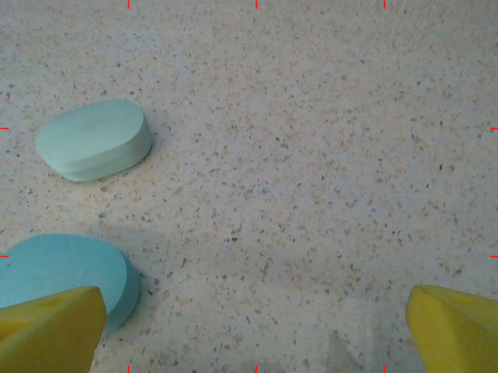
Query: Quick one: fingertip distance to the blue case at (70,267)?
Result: approximately 3.2in
